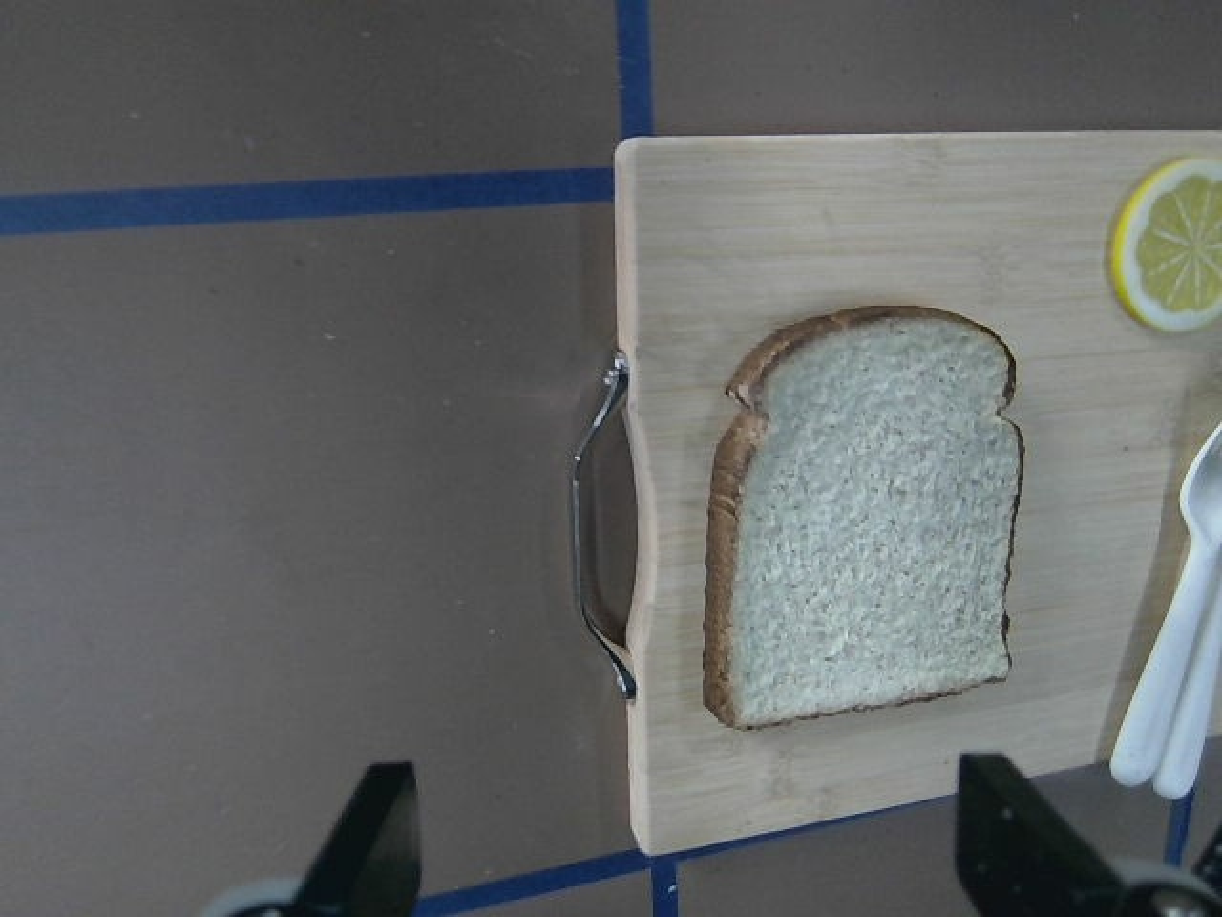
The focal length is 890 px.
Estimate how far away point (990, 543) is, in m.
0.297
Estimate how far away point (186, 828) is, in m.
0.279
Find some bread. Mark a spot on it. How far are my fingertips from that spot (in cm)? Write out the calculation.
Where the fingertips would meet: pixel (680, 778), depth ≈ 16.0 cm
Bread: pixel (863, 497), depth ≈ 28.3 cm
Ahead = object depth − fingertip depth = 28.3 − 16.0 = 12.3 cm
Right of the fingertips ≈ 6.8 cm
Down from the fingertips ≈ -4.5 cm
Distance = √(ahead² + right² + down²) = √(12.3² + 6.8² + (-4.5)²) = 14.8 cm
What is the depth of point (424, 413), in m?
0.266
